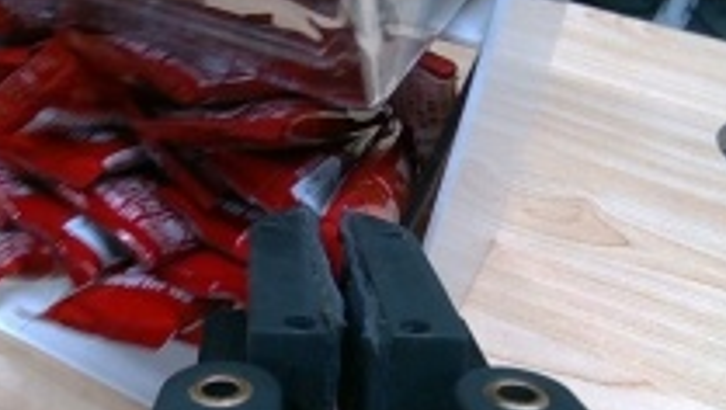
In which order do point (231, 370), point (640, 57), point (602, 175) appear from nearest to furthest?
point (231, 370)
point (602, 175)
point (640, 57)

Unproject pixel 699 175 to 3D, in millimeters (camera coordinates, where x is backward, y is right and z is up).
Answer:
(-330, 136, 11)

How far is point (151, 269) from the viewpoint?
0.143 metres

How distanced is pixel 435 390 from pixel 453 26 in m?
0.082

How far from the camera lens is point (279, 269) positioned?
0.304 ft

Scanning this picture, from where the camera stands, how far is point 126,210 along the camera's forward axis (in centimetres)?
13.9

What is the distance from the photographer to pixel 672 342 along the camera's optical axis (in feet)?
0.853

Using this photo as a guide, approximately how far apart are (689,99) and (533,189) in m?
0.109

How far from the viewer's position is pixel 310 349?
0.079 meters

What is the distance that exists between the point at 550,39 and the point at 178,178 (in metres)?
0.121

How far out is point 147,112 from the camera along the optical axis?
0.434 ft

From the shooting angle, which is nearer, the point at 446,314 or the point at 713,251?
the point at 446,314

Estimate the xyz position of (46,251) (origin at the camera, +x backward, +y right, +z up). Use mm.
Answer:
(-141, -62, -9)

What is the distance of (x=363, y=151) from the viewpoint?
154 millimetres

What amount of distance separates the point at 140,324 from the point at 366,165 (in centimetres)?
5.5

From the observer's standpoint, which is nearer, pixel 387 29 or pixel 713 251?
pixel 387 29

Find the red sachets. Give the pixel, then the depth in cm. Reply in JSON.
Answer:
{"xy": [102, 192], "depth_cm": 14.0}

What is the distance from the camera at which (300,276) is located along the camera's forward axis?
9.2 centimetres
